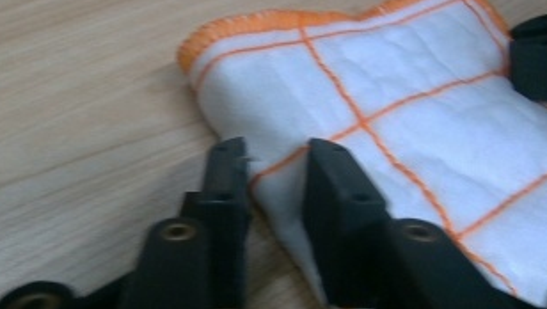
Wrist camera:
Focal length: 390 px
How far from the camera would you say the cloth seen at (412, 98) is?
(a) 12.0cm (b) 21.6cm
a
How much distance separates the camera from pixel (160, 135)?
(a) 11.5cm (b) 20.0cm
a
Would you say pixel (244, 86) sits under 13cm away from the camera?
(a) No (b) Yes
b
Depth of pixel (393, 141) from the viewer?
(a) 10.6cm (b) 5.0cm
a
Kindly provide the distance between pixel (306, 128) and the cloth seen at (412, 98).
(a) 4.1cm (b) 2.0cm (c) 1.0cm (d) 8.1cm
a
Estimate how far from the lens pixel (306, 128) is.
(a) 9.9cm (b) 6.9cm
a
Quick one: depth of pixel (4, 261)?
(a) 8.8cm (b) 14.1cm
a
